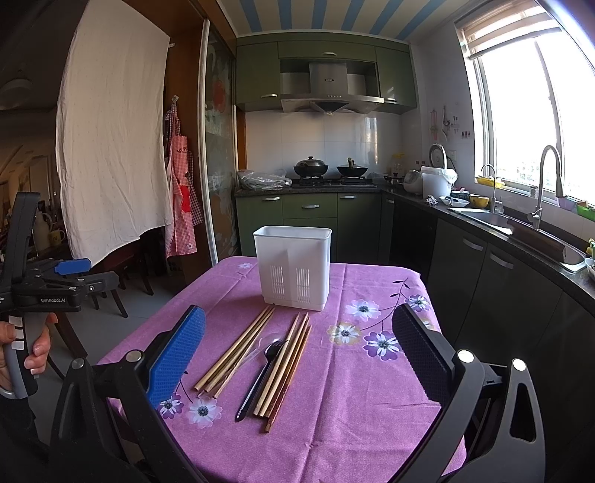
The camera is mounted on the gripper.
1. Any idea how wide the white holder located at (294, 270) is?
14 cm
2. Which is at a greater distance from the camera, the white holder located at (294, 270) or the black fork located at (261, 374)?
the white holder
